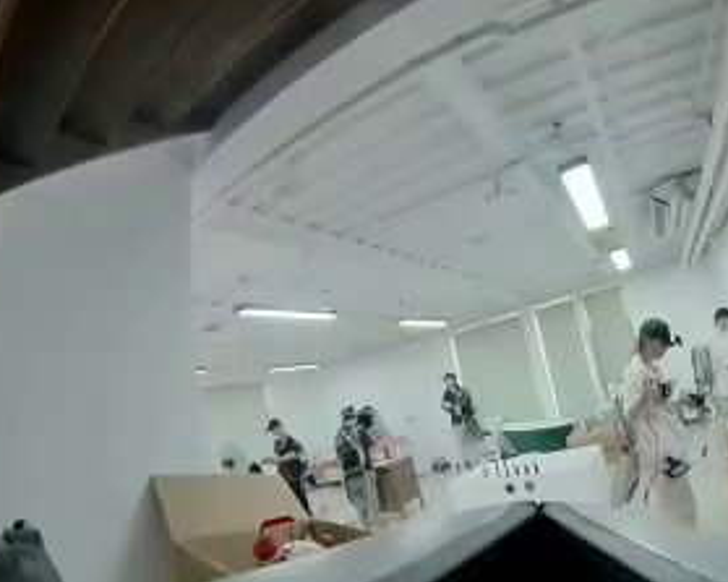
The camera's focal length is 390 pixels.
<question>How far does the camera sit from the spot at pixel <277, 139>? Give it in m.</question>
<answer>1.74 meters</answer>
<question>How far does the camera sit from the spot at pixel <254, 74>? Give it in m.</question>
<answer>1.58 meters</answer>
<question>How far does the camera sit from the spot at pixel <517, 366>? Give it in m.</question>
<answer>5.06 meters</answer>
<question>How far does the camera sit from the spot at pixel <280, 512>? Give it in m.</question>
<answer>1.47 meters</answer>
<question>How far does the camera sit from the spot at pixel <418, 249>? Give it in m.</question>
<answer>3.88 meters</answer>
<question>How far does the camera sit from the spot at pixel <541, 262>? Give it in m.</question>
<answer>4.45 meters</answer>
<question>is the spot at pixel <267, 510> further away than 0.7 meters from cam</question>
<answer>yes</answer>
